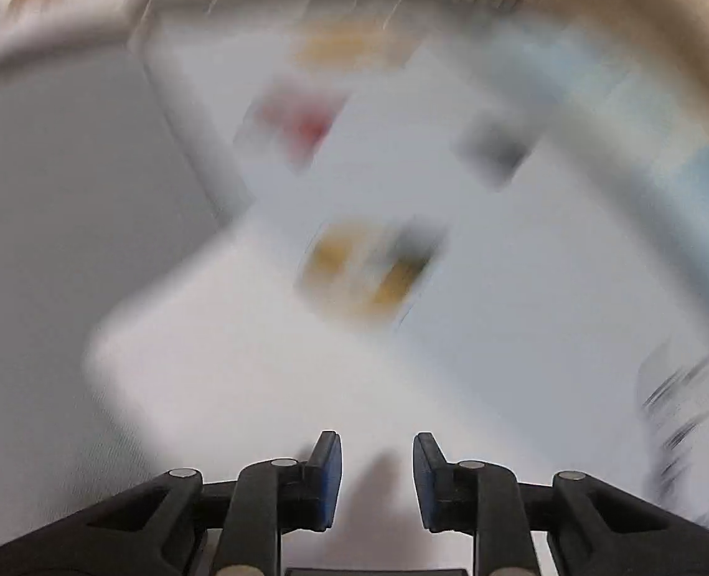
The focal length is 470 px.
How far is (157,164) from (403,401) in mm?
203

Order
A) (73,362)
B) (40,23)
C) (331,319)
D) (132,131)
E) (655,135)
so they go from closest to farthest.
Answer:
1. (73,362)
2. (331,319)
3. (132,131)
4. (40,23)
5. (655,135)

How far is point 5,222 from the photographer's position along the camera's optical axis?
217 millimetres

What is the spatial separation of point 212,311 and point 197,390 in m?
0.04

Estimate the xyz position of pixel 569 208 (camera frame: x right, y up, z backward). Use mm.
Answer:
(173, 67, -345)

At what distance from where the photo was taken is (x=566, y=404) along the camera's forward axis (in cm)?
23.8

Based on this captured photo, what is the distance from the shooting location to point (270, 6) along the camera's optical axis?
1.403 feet

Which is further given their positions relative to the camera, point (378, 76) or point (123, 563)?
point (378, 76)

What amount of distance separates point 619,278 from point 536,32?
0.44 metres

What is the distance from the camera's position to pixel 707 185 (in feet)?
1.38

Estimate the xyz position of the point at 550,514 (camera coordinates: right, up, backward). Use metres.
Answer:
(0.042, -0.048, -0.085)

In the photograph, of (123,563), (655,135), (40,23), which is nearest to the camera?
(123,563)

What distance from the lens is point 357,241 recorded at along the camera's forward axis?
0.27 m

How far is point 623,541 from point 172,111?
0.34 m

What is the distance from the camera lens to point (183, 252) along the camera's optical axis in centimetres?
23.5

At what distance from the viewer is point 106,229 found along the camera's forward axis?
0.759 ft

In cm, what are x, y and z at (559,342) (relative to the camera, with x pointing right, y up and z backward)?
(12.5, -3.1, -26.3)

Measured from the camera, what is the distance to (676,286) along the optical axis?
335 millimetres

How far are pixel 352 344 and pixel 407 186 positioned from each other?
5.03 inches

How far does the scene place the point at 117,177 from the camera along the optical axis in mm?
253

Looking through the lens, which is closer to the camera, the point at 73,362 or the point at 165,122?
the point at 73,362

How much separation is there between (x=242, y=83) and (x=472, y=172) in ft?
0.62

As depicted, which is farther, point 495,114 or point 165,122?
point 495,114
